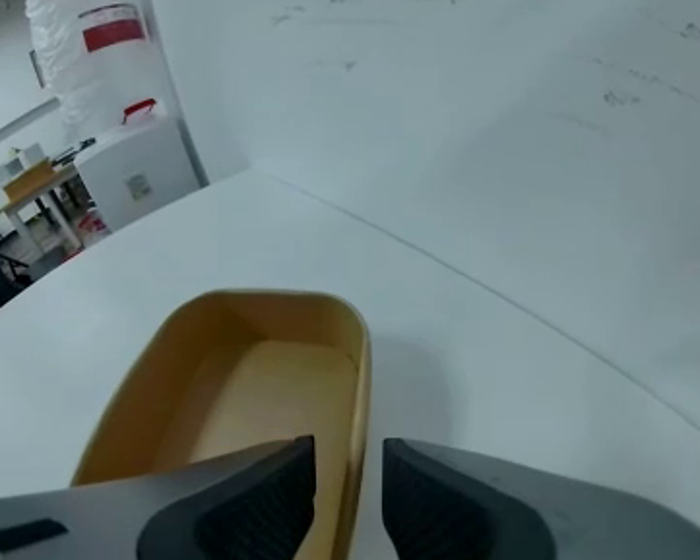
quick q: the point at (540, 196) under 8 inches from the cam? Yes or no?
yes
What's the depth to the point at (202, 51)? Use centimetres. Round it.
38 centimetres
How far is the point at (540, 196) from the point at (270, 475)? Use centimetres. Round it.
18 centimetres
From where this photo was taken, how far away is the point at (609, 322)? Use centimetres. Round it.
14 centimetres
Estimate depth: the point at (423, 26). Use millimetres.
141 millimetres
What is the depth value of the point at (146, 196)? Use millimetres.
697 millimetres
